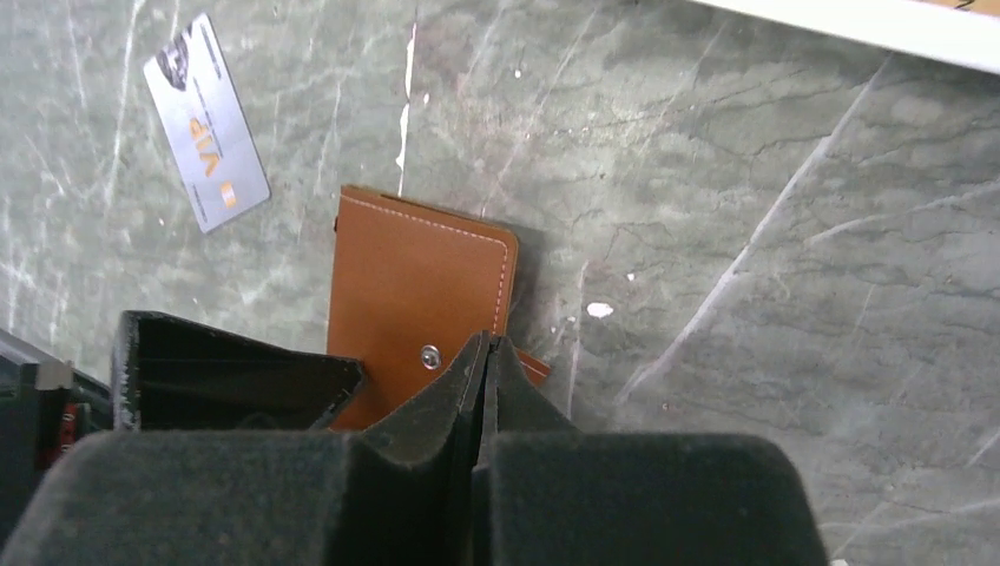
Would moving the gripper 2 cm in its pointing direction leave it still before the wallet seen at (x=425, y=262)? True or false?
Answer:
true
Looking at the image, how far left or right of the fingertips is the wallet? Reply in plain English.
Answer:
Just about 2.3 cm left.
which way to nudge the arm for the white credit card, left or right
Reply in plain English.
Answer:
Left, I think.
